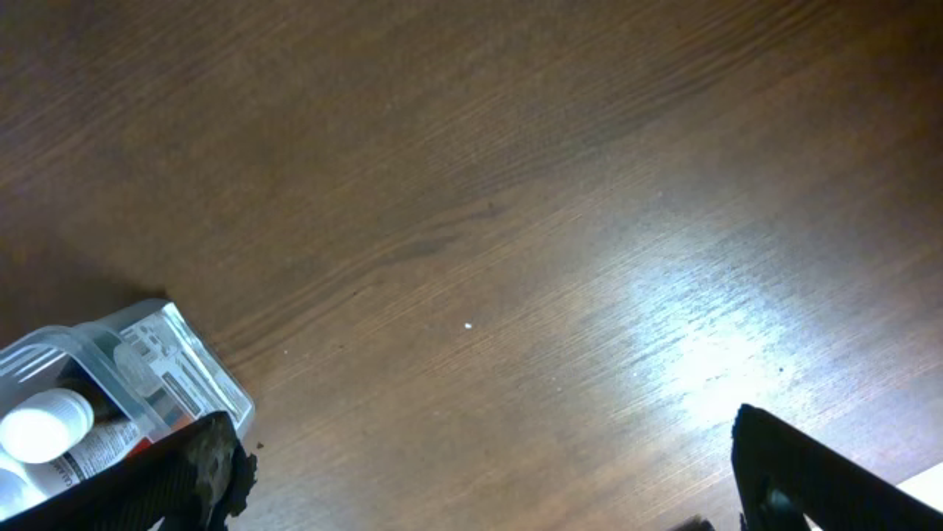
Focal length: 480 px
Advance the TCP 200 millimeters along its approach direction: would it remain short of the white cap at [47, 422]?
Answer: no
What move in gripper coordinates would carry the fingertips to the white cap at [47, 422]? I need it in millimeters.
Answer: It's 196 millimeters to the left, 88 millimeters down and 97 millimeters forward in the gripper's frame.
